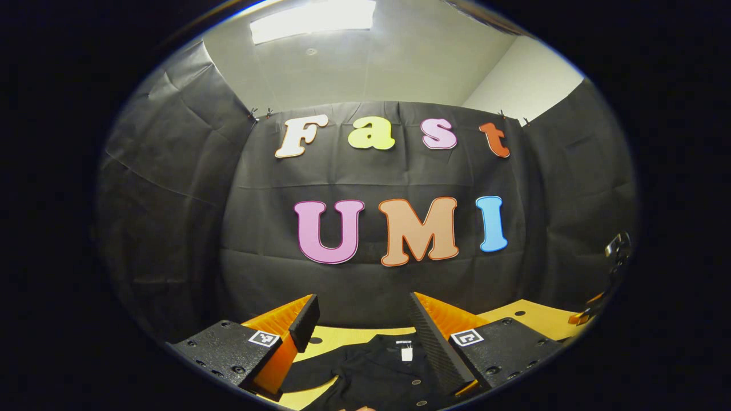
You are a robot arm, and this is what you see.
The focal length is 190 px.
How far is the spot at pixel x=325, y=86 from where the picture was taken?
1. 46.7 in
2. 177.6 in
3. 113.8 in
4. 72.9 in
4
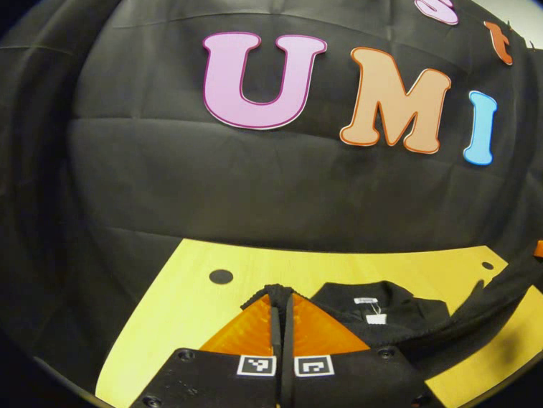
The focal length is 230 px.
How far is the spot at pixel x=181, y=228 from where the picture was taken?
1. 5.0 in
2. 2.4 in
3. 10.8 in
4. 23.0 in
4
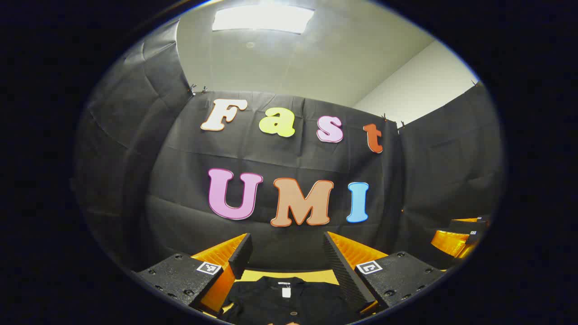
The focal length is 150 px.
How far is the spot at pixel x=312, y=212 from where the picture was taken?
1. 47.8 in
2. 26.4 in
2
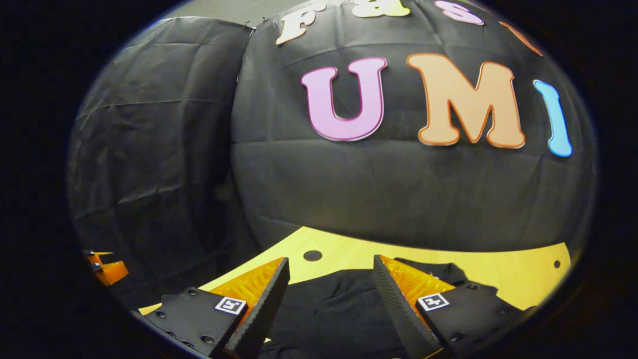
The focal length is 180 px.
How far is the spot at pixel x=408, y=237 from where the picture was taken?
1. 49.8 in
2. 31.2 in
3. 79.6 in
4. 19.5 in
4
